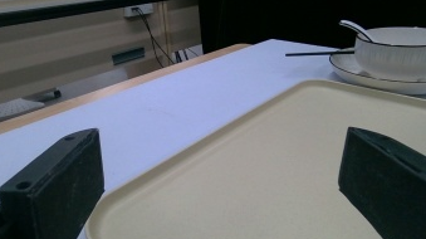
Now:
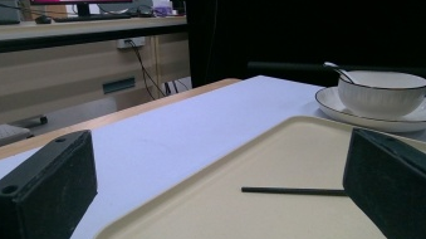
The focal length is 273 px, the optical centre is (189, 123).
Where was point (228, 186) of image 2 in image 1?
[231, 155]
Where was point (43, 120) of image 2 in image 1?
[57, 93]
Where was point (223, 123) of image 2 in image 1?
[230, 90]
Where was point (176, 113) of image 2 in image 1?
[182, 81]
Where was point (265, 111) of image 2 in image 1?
[276, 76]
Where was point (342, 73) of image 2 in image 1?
[360, 32]
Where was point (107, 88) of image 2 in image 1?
[116, 59]
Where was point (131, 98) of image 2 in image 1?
[141, 67]
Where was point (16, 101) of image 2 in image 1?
[28, 75]
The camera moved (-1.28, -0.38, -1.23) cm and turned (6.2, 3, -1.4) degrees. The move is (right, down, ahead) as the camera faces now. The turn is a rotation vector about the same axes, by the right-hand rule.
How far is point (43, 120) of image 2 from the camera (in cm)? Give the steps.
Same point in image 1: (57, 93)
Lens distortion: small
With the camera's turn undone = (57, 93) rotated by (-6.2, -3, 1.4) degrees = (40, 119)
Parallax in x = 40 - 43 = -3 px, too small to triangulate
Estimated depth ≈ 193.1 cm
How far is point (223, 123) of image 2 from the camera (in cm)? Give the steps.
Same point in image 1: (230, 90)
Lens distortion: small
With the camera's turn undone = (230, 90) rotated by (-6.2, -3, 1.4) degrees = (216, 121)
Parallax in x = 216 - 223 = -7 px, too small to triangulate
Estimated depth ≈ 44.8 cm
